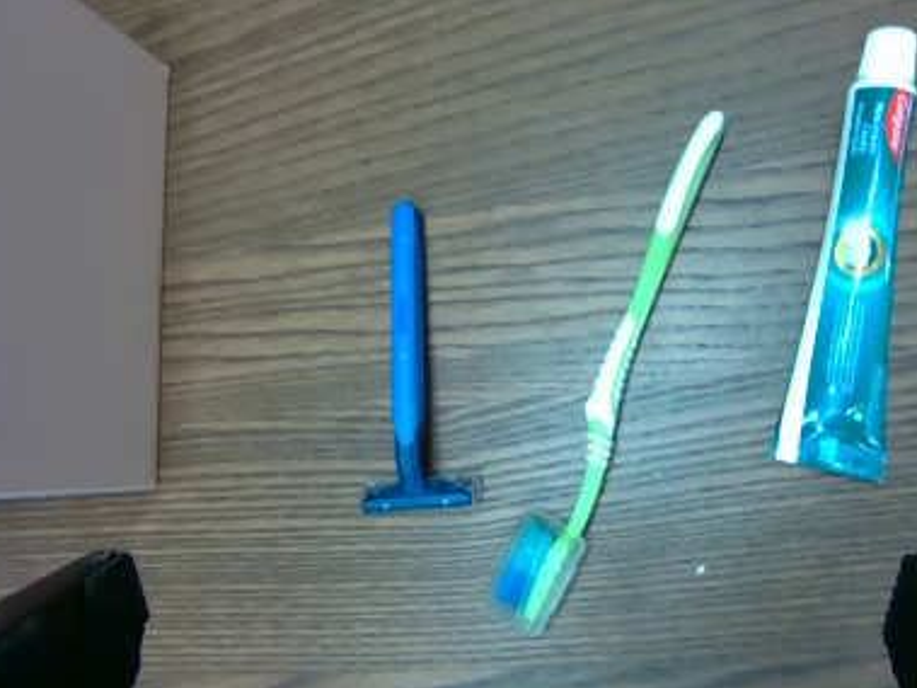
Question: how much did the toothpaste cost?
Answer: Can't tell the price from the photo.

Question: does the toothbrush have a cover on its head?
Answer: Yes, a clear one.

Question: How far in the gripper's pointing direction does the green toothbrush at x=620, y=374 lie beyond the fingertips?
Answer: 16.2 cm

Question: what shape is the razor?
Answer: It's T-shaped, with a long straight handle and a short crosswise head.

